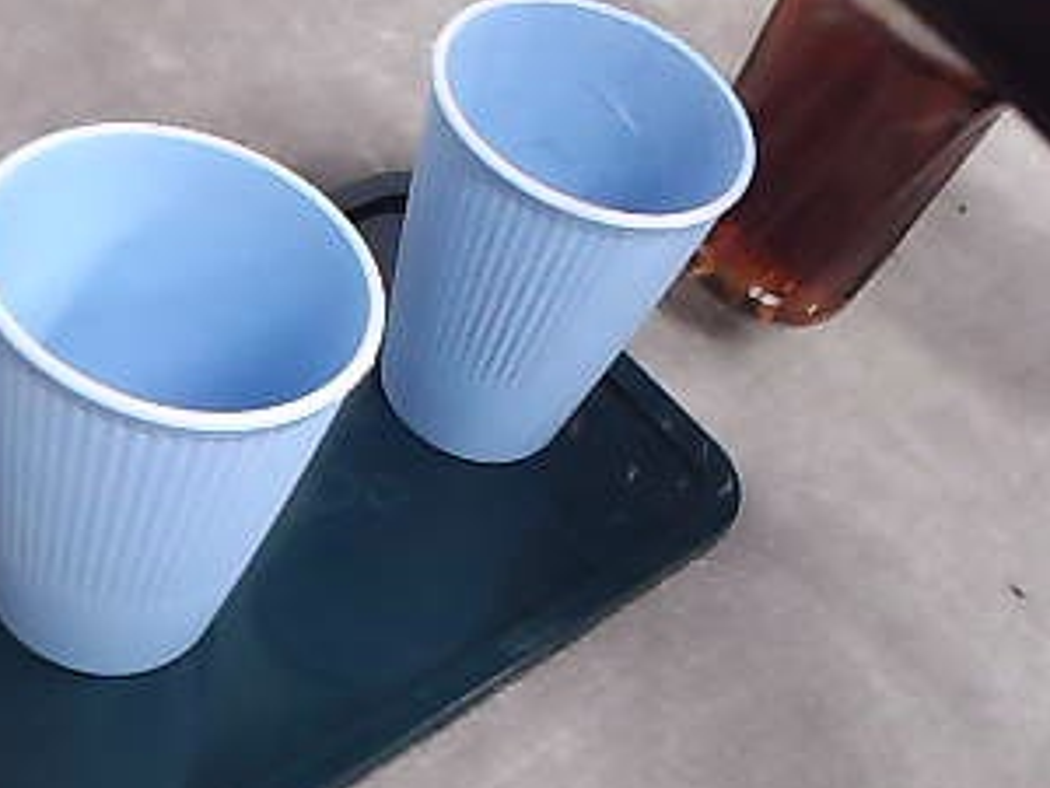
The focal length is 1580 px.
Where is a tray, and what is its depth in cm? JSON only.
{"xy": [421, 572], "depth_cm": 42.9}
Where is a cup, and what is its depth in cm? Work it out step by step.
Position in the image: (173, 299)
Endpoints: (164, 128), (194, 642)
Apparent size = sqrt((194 - 164)^2 + (642 - 128)^2) = 515 px
Actual size ≈ 11.9 cm
Distance = focal length * actual size / apparent size = 1580 * 11.9 / 515 = 36.5 cm
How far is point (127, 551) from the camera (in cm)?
33.2
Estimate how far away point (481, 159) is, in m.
0.37
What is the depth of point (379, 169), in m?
0.53
